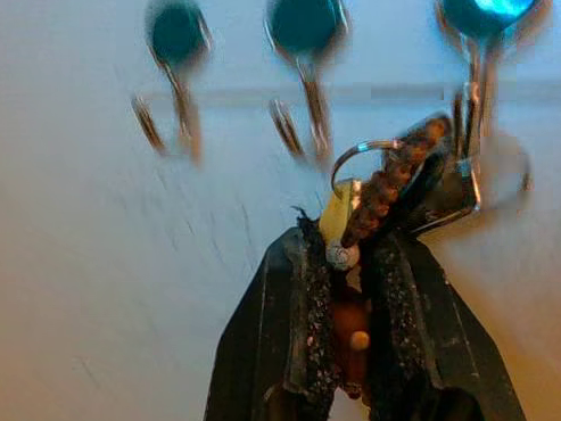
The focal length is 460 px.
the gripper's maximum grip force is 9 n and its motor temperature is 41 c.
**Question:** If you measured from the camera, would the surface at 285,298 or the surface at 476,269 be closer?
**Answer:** surface at 285,298

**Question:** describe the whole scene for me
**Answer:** two black jaws come up from the bottom, pinching an item with a metal ring, a yellowish piece and a brown braided-looking strip. behind it, three blurry metal hooks with shiny teal round tops line the top of a pale bluish-white surface. the lower part of the background has a warmer, orange-ish tint.

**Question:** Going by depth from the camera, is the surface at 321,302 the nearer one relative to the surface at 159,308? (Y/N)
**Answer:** Y.

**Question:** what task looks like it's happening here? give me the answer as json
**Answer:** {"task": "hanging an item with a metal ring on a hook, or taking it off"}

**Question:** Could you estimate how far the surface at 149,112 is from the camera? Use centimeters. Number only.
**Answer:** 14

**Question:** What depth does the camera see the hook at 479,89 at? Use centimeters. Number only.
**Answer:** 9

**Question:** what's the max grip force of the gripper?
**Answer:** 9 n

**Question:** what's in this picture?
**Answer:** a black gripper is holding something with a metal ring and a brown braided-looking strip, up near a row of metal hooks with round teal tops on a pale surface.

